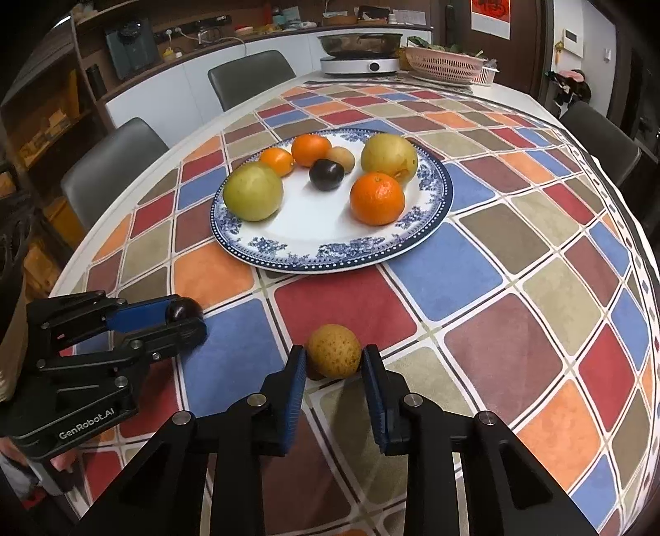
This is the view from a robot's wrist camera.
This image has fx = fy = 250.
the point at (512, 275) depth (from camera) (inches) = 5.9
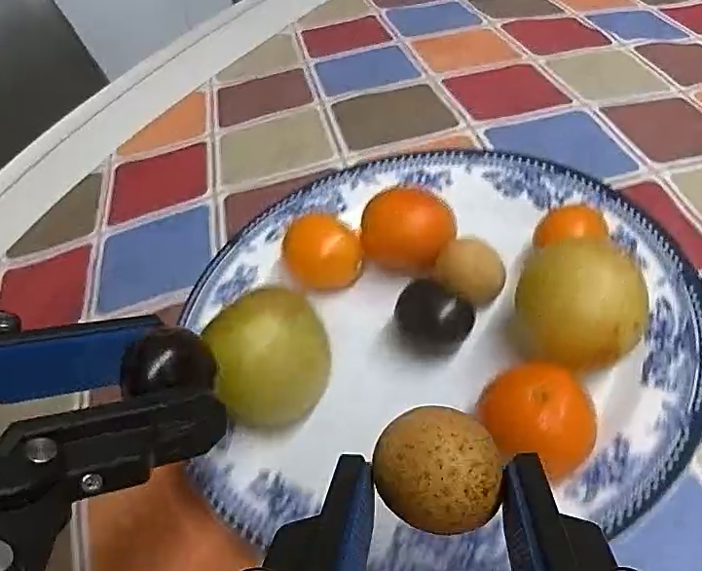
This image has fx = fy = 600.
the point at (399, 225) depth (from camera) (inches) = 9.6
